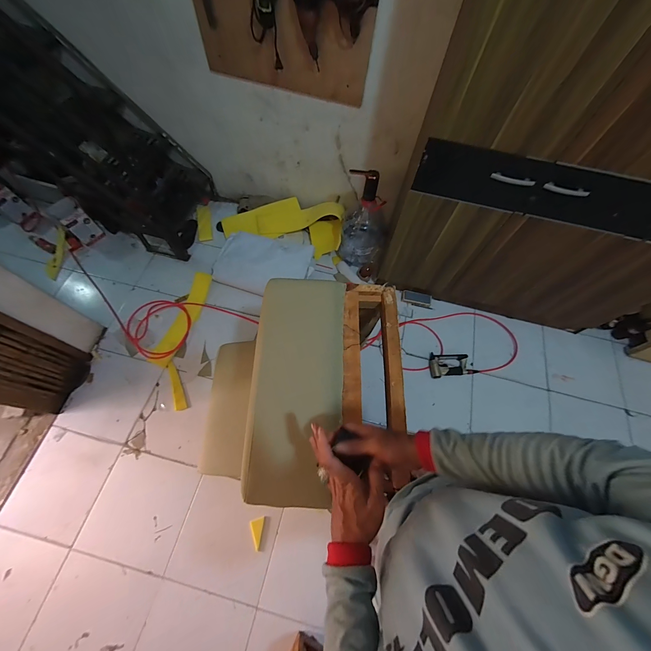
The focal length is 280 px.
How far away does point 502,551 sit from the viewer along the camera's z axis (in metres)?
0.226

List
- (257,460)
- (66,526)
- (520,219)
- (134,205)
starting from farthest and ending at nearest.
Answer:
(134,205)
(66,526)
(520,219)
(257,460)

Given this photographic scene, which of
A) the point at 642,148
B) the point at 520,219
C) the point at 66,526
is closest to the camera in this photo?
the point at 642,148

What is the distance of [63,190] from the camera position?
1644 millimetres

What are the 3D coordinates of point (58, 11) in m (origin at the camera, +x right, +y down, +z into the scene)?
(-1.156, -1.359, 1.224)

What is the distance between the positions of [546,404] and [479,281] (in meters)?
0.709

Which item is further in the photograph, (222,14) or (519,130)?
(222,14)

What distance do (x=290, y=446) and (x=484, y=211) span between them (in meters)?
1.073

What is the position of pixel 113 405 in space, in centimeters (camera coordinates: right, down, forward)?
(-103.3, 38.8, 137.8)

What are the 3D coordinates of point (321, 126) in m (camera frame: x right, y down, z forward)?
(-0.021, -0.973, 1.377)

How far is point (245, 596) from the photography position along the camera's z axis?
112.2 cm

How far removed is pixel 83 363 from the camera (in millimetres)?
1427

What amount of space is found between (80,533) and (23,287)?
1036 mm

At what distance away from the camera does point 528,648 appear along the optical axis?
6.45 inches

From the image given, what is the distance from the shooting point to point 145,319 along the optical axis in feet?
5.047

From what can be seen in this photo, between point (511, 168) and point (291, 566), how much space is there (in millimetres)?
1688

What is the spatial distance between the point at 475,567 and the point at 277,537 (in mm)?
1225

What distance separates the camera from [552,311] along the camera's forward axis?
5.101 feet

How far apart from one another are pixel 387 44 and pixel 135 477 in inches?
80.76

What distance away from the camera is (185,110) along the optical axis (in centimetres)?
148.5

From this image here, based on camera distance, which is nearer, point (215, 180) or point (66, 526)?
point (66, 526)

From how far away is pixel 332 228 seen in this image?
1779mm

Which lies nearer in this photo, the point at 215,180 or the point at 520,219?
the point at 520,219
